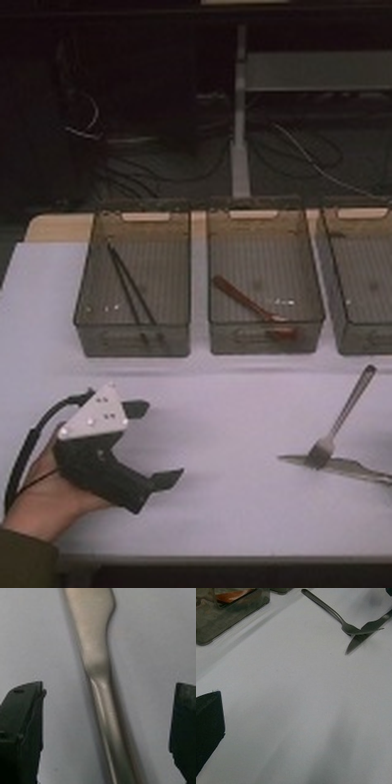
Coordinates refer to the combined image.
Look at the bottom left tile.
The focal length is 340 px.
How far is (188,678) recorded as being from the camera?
13.9cm

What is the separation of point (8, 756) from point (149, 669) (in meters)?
0.085

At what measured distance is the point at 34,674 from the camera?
138 mm

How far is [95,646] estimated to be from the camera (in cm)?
14.1

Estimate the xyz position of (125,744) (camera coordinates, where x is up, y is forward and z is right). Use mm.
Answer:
(-23, 132, 10)

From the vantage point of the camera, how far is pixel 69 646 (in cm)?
14.1

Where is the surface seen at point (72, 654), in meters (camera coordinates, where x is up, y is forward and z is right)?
(0.013, 0.141, -0.011)

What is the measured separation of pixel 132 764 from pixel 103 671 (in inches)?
1.51

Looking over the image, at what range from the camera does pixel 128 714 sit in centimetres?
13.5

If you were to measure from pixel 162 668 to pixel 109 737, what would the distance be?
0.036 metres

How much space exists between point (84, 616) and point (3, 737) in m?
0.086

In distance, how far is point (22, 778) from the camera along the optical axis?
0.222 feet

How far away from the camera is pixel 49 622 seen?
0.143 m

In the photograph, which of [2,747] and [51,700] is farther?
[51,700]

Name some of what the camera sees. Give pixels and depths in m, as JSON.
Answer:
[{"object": "knife handle", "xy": [115, 732], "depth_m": 0.133}]

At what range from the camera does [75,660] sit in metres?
0.140

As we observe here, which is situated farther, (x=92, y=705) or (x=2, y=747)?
(x=92, y=705)
